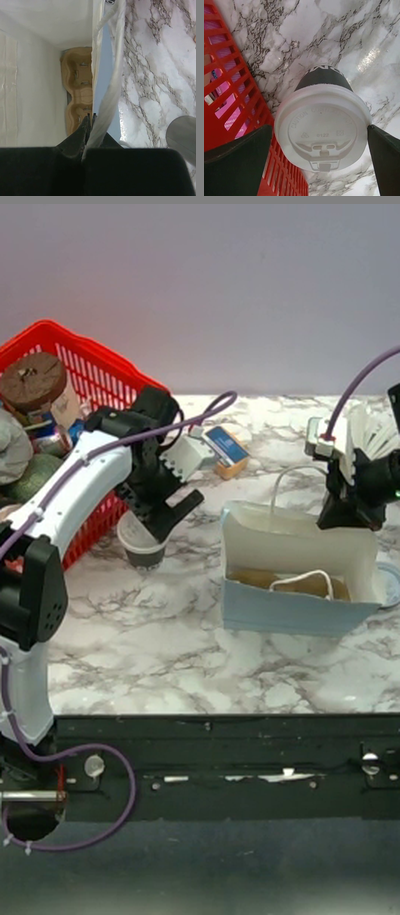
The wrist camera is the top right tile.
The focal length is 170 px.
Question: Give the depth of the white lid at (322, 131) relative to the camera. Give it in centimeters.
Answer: 14.4

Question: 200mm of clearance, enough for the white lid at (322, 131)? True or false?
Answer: True.

